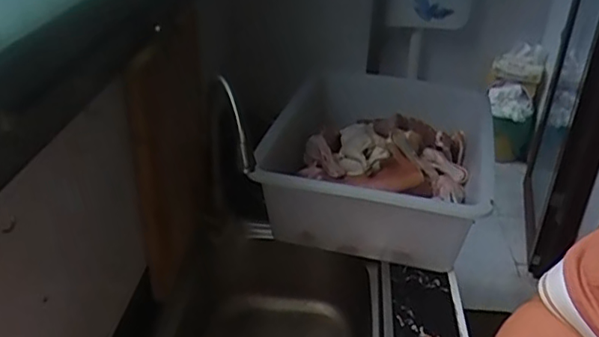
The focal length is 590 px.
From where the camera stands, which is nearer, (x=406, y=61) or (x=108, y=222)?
(x=108, y=222)

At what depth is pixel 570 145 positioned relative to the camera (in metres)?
1.263

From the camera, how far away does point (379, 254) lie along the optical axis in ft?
2.870

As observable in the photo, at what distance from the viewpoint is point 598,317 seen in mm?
316

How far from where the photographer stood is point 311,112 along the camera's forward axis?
0.940 m

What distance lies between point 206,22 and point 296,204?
314 mm

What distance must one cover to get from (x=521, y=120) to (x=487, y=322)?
607 mm

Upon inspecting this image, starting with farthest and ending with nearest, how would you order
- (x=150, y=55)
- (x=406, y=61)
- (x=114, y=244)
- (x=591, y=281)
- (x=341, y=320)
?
(x=406, y=61) → (x=341, y=320) → (x=114, y=244) → (x=150, y=55) → (x=591, y=281)

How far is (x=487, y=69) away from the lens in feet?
5.073

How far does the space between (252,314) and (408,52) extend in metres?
0.830

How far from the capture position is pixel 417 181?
2.991 ft

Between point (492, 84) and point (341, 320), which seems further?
point (492, 84)

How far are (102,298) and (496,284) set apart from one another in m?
1.093

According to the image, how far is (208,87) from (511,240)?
47.54 inches

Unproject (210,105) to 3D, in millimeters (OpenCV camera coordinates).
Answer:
(-106, -76, 702)

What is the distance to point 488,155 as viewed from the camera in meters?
0.864

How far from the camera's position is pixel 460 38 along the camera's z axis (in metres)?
1.546

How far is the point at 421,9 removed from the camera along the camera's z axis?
1.387 meters

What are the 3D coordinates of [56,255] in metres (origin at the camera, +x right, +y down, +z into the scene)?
(-0.306, 0.110, 0.738)

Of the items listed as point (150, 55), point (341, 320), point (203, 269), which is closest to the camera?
point (150, 55)

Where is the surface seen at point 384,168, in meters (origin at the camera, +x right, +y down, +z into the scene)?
(0.130, -0.001, 0.895)

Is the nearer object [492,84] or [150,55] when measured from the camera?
[150,55]

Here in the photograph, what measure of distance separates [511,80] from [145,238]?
1.120 m
